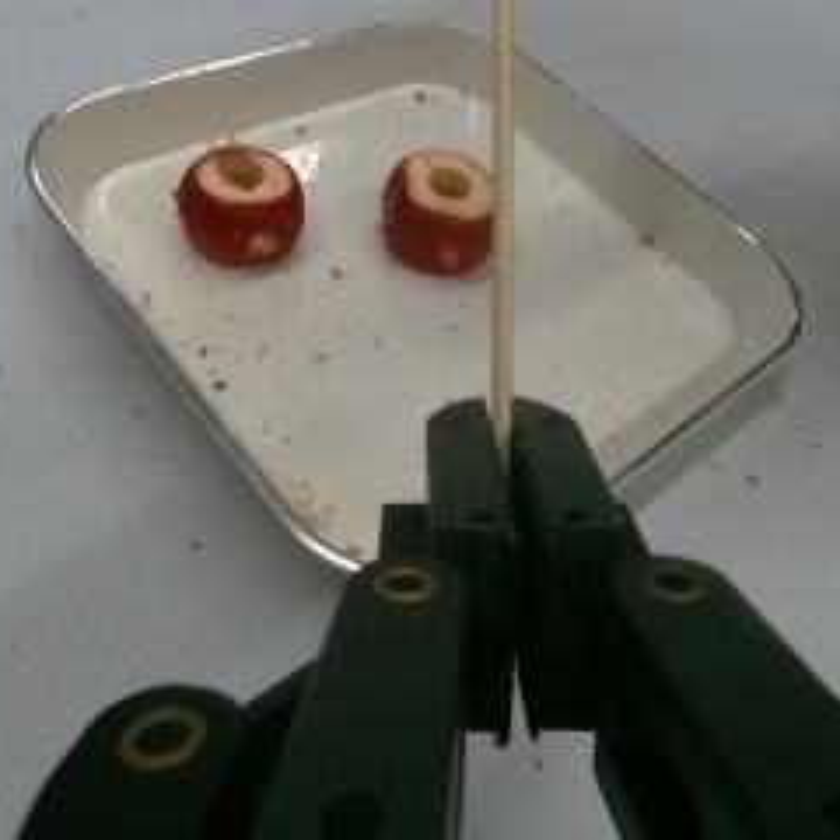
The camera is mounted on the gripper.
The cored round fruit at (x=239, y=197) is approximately 2.7 centimeters in width.
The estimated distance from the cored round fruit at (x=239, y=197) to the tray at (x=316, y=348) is 3.7 centimeters.
